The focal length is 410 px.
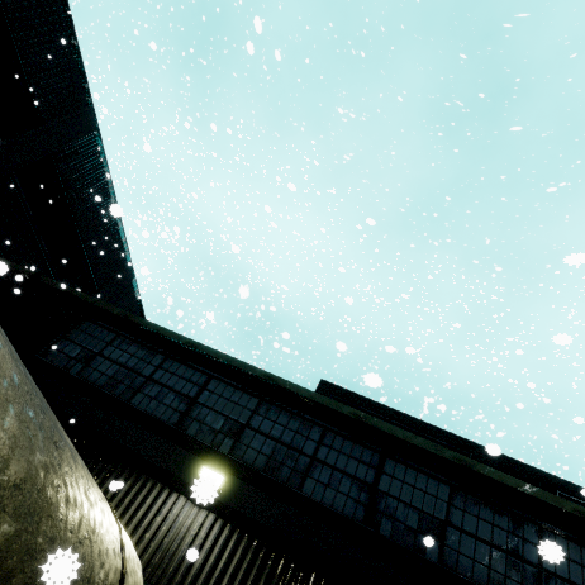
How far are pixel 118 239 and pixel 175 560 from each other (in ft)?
55.1

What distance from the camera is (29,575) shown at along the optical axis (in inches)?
84.5

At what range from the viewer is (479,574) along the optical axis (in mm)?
6622

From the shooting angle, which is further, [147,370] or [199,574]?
[147,370]

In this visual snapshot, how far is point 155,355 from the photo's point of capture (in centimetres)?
916

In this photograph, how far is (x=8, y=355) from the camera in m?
2.02

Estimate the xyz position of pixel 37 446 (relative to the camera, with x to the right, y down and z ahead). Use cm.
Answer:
(-145, 87, 217)

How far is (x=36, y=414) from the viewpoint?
225 cm

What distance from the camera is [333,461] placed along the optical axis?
7.73 metres

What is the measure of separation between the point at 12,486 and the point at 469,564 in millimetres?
7229

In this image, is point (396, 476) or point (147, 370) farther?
point (147, 370)

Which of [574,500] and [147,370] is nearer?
[147,370]

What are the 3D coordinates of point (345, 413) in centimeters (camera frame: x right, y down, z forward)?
(102, 244, 821)

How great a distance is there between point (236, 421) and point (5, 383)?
21.6 feet

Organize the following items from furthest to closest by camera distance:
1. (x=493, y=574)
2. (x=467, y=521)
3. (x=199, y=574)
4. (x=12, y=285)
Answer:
(x=12, y=285) → (x=467, y=521) → (x=493, y=574) → (x=199, y=574)

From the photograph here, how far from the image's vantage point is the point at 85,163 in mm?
16436

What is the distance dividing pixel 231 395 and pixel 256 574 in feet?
10.8

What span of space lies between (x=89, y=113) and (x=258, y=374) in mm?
13464

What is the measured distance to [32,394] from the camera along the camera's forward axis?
226 cm

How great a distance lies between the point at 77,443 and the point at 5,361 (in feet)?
21.1

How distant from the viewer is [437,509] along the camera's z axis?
728cm

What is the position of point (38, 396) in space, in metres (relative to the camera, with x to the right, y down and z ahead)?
(-1.63, 0.67, 2.46)

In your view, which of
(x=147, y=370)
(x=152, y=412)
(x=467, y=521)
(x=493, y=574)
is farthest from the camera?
(x=147, y=370)
